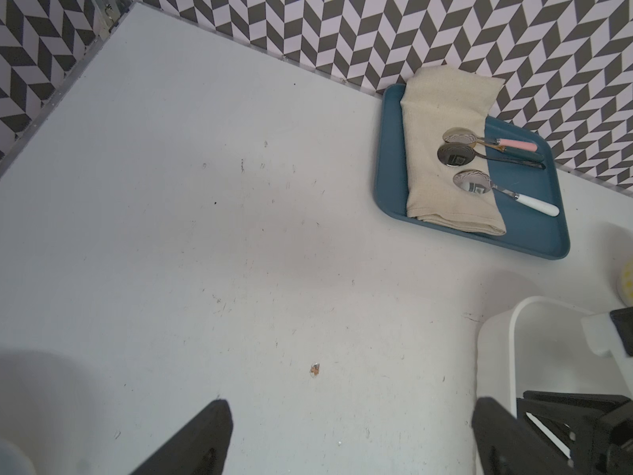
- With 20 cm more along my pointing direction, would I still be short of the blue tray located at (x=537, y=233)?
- yes
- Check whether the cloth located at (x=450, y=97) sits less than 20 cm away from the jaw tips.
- no
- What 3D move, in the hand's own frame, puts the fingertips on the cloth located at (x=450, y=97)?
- right: 185 mm, up: 93 mm, forward: 397 mm
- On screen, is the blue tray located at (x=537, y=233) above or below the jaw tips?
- above
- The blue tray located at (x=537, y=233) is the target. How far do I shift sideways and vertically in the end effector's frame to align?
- right: 318 mm, down: 79 mm
